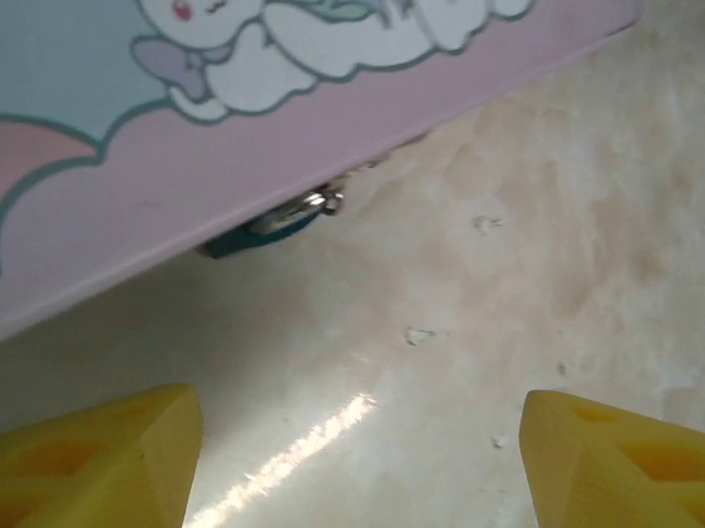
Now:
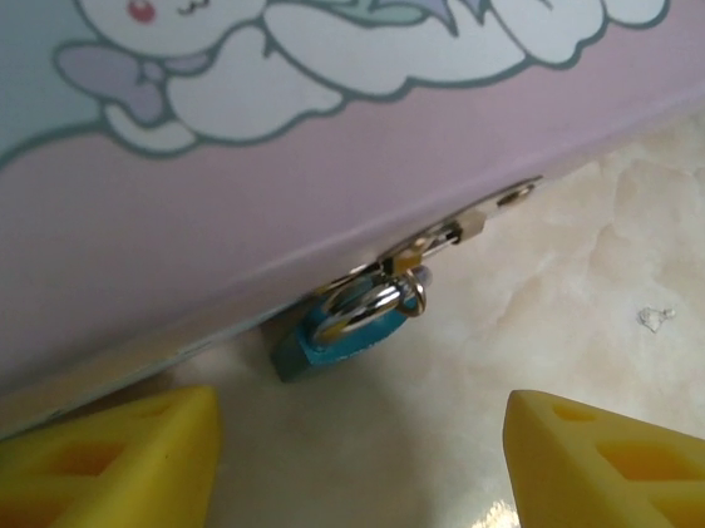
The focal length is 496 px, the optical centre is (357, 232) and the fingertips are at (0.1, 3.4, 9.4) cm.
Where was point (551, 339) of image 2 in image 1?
[402, 229]
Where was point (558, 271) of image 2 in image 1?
[417, 177]
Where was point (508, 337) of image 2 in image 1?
[368, 223]
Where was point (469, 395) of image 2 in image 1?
[330, 265]
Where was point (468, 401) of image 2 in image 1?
[328, 270]
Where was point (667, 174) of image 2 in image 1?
[523, 110]
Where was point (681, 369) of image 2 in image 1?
[498, 265]
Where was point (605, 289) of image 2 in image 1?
[452, 196]
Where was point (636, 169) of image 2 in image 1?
[499, 102]
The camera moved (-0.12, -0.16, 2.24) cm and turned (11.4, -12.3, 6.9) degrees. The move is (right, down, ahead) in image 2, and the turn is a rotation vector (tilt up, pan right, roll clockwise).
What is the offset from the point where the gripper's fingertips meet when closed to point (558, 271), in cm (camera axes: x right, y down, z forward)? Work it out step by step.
In image 1: (417, 177)
Lens distortion: small, but there's too little parallax to triangulate reliably
Estimated depth ≈ 14.1 cm
Right of the camera = (x - centre x) × depth / focal length = (558 - 357) × 14.1 / 496 = 5.7 cm
Down from the camera = (y - centre y) × depth / focal length = (271 - 232) × 14.1 / 496 = 1.1 cm
From the fingertips = (right, down, depth) - fingertips = (5.7, 1.1, 14.1) - (0.1, 3.4, 9.4) = (5.6, -2.3, 4.7) cm
If I closed now, would that point be between the fingertips? no
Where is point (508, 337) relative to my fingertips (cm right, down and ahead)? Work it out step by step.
In image 1: (368, 223)
Lens distortion: small
With the camera's turn undone = (368, 223) rotated by (-11.4, 12.3, -6.9) degrees = (483, 316)
Shift in x = 483 - 508 = -25 px
Pixels from centre = 483 - 357 = 126 px
Depth = (focal length × move right - pixels from centre × move ahead) / shift = (496 × (-0.12) - 126 × 2.24) / (-25) = (-59.52 - 282.24) / (-25) = -341.76 / (-25) = 13.7 cm
Right of the camera = (x - centre x) × depth / focal length = (508 - 357) × 13.7 / 496 = 4.2 cm
Down from the camera = (y - centre y) × depth / focal length = (337 - 232) × 13.7 / 496 = 2.9 cm
From the fingertips = (right, down, depth) - fingertips = (4.2, 2.9, 13.7) - (0.1, 3.4, 9.4) = (4.1, -0.5, 4.3) cm
If I closed now, would that point be between the fingertips? no
